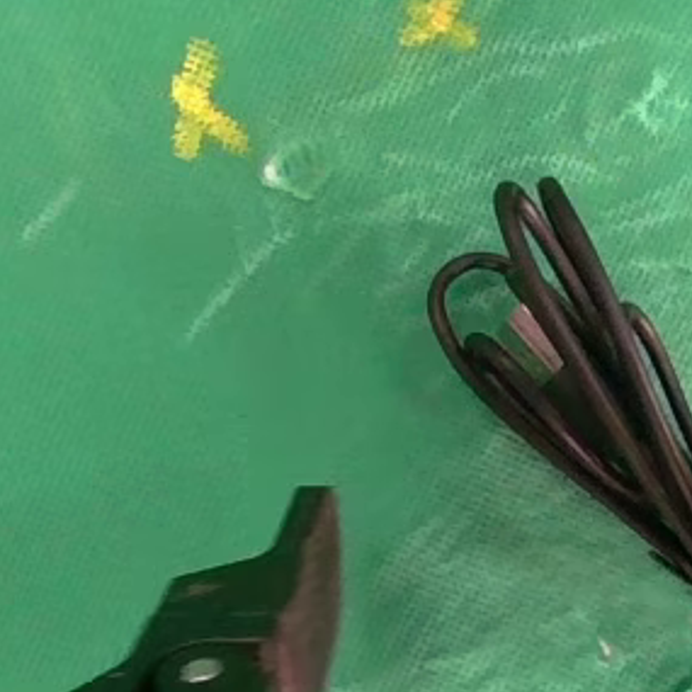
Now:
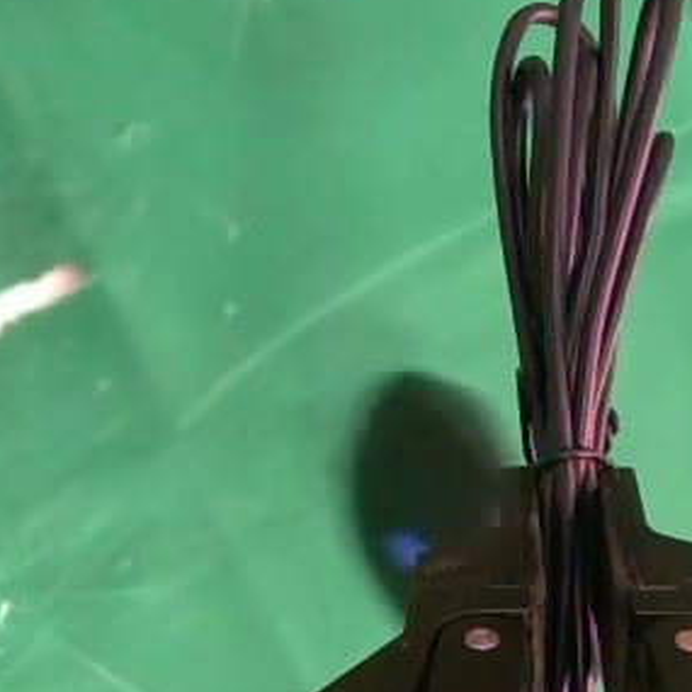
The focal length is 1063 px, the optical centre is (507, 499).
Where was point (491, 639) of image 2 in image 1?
on the gripper
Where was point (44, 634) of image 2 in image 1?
out of view
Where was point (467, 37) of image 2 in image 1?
out of view
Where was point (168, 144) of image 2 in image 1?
out of view
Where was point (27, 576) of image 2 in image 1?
out of view
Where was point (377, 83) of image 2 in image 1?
out of view
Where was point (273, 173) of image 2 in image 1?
out of view
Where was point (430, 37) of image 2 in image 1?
out of view
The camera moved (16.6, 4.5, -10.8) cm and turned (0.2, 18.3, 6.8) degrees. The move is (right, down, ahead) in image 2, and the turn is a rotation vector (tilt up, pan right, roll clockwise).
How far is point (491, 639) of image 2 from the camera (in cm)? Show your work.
Match in image 1: it moves with the camera, so can't triangulate
Depth ≈ 11.3 cm
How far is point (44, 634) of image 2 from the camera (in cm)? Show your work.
Match in image 1: out of view, so can't triangulate
Depth ≈ 32.8 cm
